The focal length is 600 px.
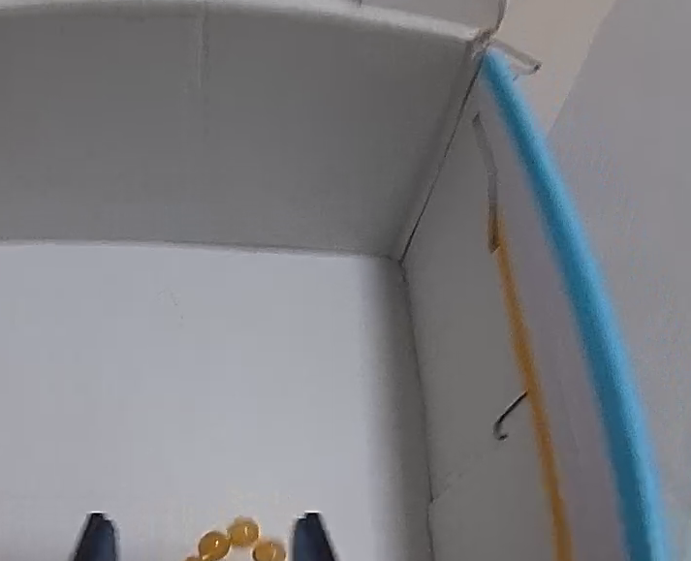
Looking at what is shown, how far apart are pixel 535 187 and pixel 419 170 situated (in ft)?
0.277

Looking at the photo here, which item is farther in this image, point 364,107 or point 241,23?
point 364,107

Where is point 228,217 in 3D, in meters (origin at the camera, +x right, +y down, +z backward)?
(-0.049, -0.027, -0.249)

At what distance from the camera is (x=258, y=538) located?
18.9 cm

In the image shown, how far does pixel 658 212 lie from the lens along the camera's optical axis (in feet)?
1.255

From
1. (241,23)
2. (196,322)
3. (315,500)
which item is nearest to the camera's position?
(241,23)

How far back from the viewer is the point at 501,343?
17.2cm

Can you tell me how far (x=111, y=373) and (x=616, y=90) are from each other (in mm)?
500

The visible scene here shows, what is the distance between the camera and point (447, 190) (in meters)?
0.225

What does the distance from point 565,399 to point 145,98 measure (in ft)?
0.538

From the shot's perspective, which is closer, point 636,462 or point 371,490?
point 636,462

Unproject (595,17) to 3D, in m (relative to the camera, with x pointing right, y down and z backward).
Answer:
(0.311, -0.320, -0.624)

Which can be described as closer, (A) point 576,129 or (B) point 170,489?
(B) point 170,489

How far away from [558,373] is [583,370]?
0.011 metres

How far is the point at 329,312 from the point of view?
0.831 feet

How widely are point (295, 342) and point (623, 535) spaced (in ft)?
0.523

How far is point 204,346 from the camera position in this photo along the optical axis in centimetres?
23.0

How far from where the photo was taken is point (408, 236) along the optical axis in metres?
0.265

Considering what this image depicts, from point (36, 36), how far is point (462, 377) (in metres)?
0.184

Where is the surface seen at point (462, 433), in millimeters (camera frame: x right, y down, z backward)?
(41, 50, -194)

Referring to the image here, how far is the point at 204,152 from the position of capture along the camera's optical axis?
0.220 meters

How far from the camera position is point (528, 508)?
0.144 m

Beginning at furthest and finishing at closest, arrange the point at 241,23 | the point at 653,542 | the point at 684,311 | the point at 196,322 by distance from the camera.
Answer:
the point at 684,311 > the point at 196,322 > the point at 241,23 > the point at 653,542
